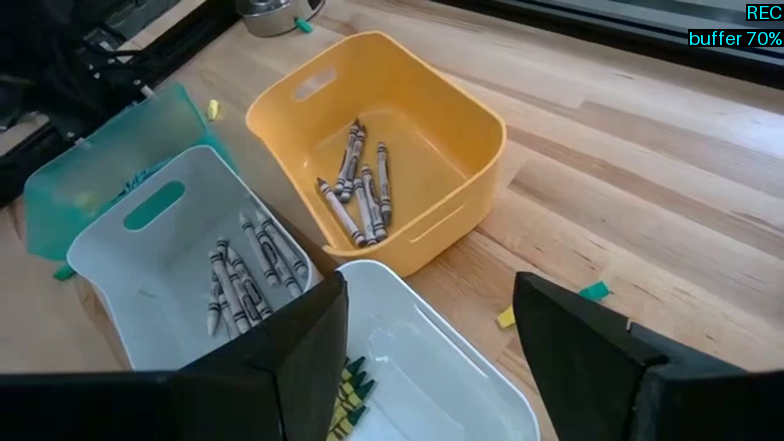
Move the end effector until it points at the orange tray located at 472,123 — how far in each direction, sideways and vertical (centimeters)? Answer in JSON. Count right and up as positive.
{"right_cm": 4.2, "up_cm": 2.0}
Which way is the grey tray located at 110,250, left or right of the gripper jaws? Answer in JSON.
{"answer": "left"}
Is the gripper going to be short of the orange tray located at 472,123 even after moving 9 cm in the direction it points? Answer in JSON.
{"answer": true}
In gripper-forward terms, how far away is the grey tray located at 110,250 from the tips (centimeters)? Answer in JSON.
{"answer_cm": 20.0}
